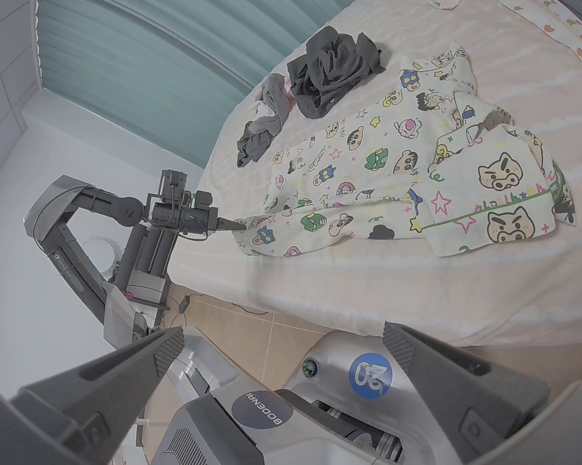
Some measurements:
Kindly provide the distance between the surface at (x=227, y=83) and the surface at (x=221, y=115). Use m. Answer: 0.39 m or so.
What's the depth to the surface at (x=191, y=91)? Use m. Answer: Roughly 1.66 m from the viewpoint.
If I'm looking through this camera, how far away is the surface at (x=227, y=83)? Use m. Answer: About 1.58 m.
how far the surface at (x=112, y=236) from the surface at (x=260, y=35)
Use m. Answer: Roughly 2.78 m.
Please determine how far apart the surface at (x=191, y=91) and the surface at (x=191, y=352) are. Use m. Answer: roughly 2.17 m
the depth at the surface at (x=221, y=115)? Use m. Answer: It's roughly 1.92 m from the lens.
